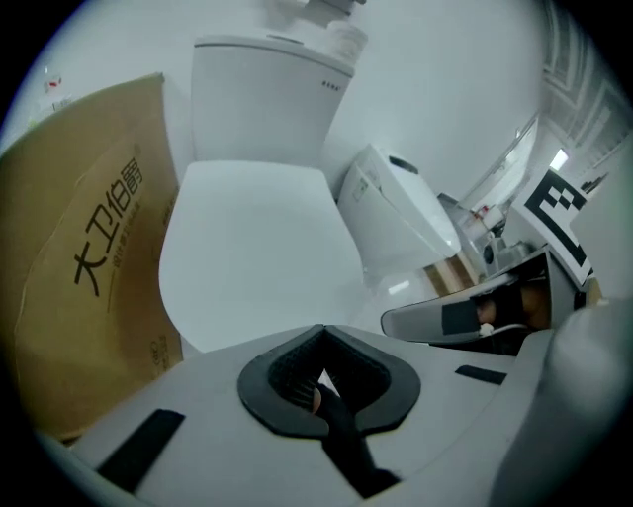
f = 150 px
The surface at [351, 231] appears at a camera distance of 80 cm.
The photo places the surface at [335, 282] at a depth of 26 cm.
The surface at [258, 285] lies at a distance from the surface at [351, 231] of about 66 cm.
